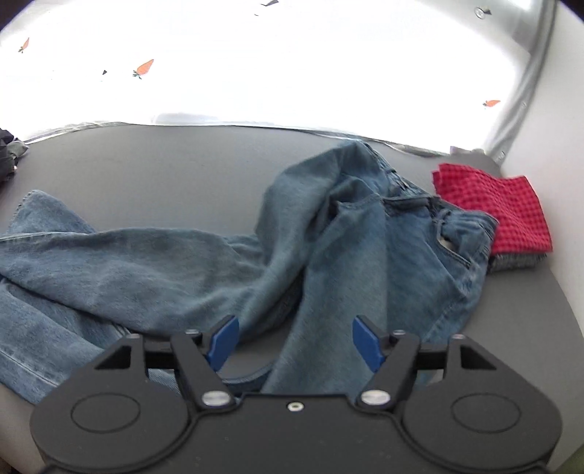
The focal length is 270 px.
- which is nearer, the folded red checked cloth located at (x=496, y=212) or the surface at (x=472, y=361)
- The surface at (x=472, y=361)
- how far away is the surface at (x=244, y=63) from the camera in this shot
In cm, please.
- 43.2 centimetres
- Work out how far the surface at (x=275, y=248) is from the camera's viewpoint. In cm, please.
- 29.9 centimetres
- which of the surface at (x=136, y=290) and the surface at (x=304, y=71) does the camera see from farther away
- The surface at (x=304, y=71)
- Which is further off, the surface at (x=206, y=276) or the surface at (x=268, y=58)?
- The surface at (x=268, y=58)
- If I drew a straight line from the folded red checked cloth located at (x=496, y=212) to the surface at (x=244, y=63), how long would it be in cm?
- 55.7 centimetres
